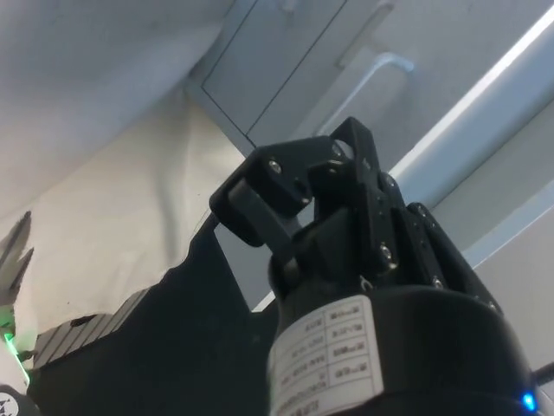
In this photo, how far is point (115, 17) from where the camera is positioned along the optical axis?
1.445 feet

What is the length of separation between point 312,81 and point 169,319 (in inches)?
34.16

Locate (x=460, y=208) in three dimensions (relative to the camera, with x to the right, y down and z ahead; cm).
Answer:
(15.7, -0.8, 45.4)

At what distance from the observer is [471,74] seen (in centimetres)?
28.0

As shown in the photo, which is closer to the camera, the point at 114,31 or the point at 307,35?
the point at 114,31

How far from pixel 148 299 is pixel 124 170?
57.5cm

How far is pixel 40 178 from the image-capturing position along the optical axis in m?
0.522

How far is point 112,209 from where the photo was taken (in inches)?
27.53

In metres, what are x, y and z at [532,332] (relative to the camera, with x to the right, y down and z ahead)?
(0.626, 0.283, 1.308)

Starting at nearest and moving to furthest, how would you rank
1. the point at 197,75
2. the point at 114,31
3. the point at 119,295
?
the point at 114,31 → the point at 197,75 → the point at 119,295

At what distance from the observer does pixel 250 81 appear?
1.774ft

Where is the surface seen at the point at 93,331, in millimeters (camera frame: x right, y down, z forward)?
(-374, 231, 1073)

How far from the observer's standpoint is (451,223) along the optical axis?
18.17 inches

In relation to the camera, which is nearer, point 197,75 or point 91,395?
point 197,75

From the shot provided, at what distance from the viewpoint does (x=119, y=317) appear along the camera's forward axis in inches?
44.28

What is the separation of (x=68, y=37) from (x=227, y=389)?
38.34 inches

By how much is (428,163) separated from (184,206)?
48.1 cm

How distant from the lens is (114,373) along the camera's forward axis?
1.125 m

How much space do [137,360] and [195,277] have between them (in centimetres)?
21.9

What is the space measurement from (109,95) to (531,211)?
38.4 centimetres

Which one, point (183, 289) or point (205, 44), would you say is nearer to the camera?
point (205, 44)

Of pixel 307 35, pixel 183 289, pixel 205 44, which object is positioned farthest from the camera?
pixel 183 289

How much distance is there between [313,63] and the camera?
19.68 inches
